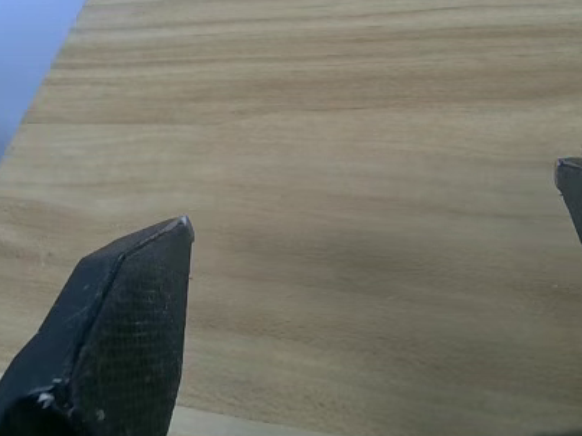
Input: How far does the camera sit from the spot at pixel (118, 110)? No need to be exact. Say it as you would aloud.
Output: twenty-two centimetres
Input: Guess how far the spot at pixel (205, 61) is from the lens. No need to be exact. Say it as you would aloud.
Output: twenty-two centimetres
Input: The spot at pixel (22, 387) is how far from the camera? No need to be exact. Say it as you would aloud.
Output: six centimetres
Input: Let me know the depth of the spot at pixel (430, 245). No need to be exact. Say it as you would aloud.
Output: fifteen centimetres
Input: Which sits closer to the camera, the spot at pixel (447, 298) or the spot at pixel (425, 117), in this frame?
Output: the spot at pixel (447, 298)
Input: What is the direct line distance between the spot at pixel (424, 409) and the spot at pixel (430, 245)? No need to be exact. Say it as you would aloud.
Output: four centimetres
